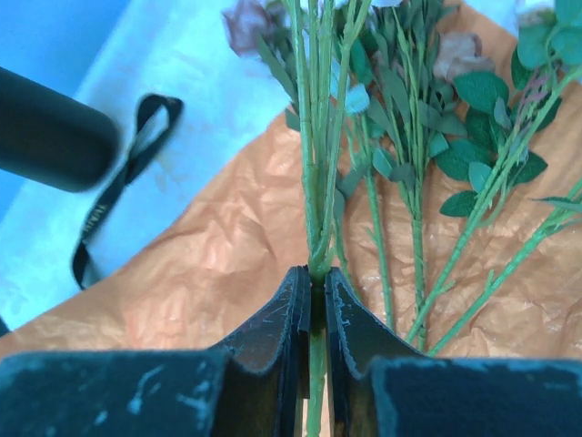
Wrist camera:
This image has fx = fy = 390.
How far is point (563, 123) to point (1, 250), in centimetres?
62.9 cm
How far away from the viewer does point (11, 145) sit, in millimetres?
385 mm
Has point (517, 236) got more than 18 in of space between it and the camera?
Nope
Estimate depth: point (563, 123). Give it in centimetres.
25.4 cm
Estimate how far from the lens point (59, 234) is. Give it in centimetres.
48.4 cm
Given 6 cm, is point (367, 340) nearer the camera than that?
Nope
